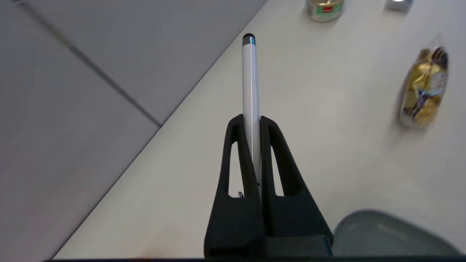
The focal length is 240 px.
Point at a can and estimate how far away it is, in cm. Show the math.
Pixel: (326, 14)
Opposite edges: (307, 11), (341, 11)
Size in pixels = 341 − 307 = 34 px
Physical size ≈ 5.4 cm
Distance = focal length × physical size / size in pixels = 240 × 5.4 / 34 = 38.1 cm
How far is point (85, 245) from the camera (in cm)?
32.0
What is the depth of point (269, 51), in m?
0.392
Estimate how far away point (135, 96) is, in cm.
29.7
